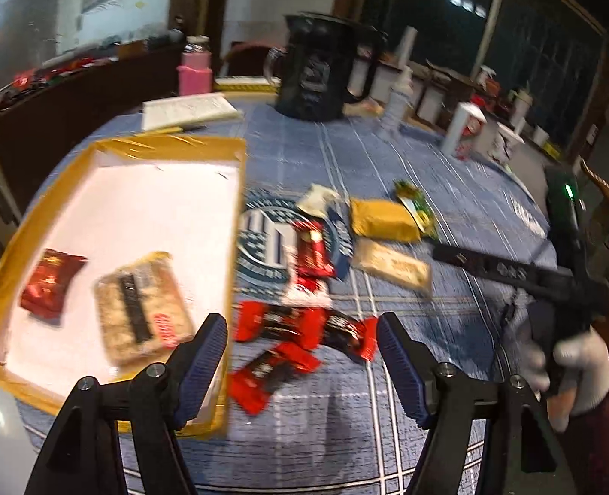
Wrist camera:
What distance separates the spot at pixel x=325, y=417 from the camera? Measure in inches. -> around 6.1 in
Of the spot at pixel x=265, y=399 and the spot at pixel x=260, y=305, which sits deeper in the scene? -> the spot at pixel x=260, y=305
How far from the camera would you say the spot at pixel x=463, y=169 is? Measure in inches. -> around 21.1 in
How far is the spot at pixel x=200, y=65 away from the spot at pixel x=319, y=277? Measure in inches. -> around 24.0 in
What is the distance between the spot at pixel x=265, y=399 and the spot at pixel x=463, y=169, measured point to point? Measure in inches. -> around 24.8 in
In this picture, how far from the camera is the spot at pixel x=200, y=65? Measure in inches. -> around 19.7 in
